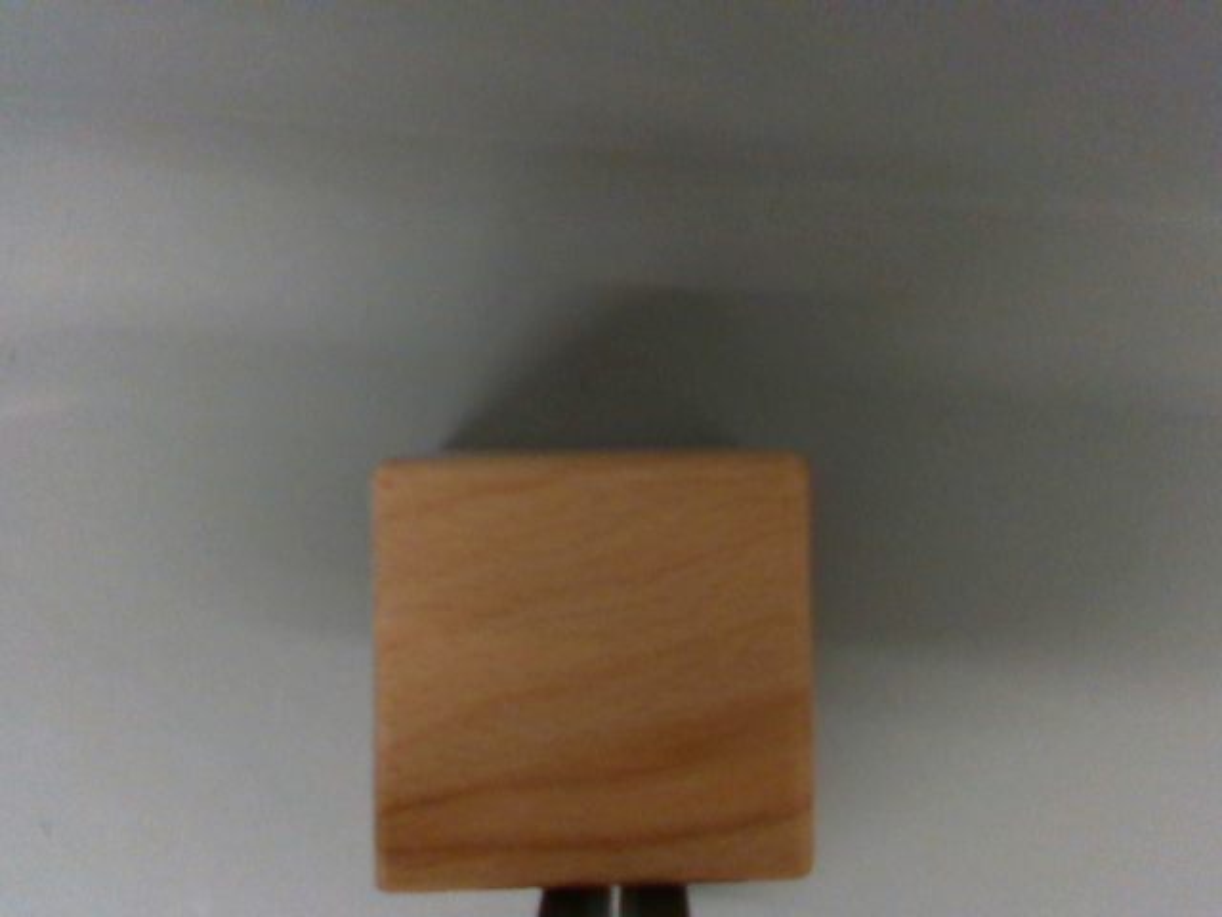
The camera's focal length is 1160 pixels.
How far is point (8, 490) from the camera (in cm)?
15.4
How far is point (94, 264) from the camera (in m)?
0.152
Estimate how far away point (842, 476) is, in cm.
15.7
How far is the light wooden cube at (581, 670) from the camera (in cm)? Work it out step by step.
True span: about 4.3 cm
Endpoints: (374, 673), (810, 668)
Span in the image = sqrt((810 - 374)^2 + (673 - 668)^2) = 436 px
Distance = focal length * true span / span in the image = 1160 * 4.3 / 436 = 11.4 cm
